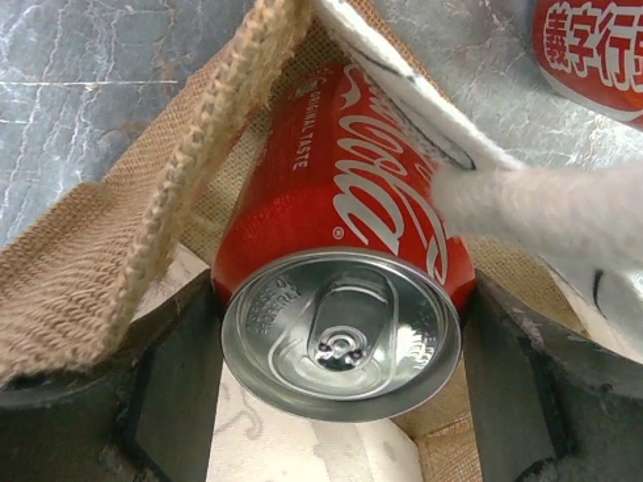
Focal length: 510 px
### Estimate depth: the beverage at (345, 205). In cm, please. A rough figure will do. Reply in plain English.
Measured from the camera, the beverage at (345, 205) is 11 cm away.

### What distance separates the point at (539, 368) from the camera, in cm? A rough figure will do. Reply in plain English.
Along the camera's viewing axis, the point at (539, 368) is 8 cm out.

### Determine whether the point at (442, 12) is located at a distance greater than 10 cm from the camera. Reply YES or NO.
YES

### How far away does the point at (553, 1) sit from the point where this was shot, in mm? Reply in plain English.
The point at (553, 1) sits 170 mm from the camera.

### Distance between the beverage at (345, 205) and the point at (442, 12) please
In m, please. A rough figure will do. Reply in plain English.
Going straight from the beverage at (345, 205) to the point at (442, 12) covers 0.12 m.

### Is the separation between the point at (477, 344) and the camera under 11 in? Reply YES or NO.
YES

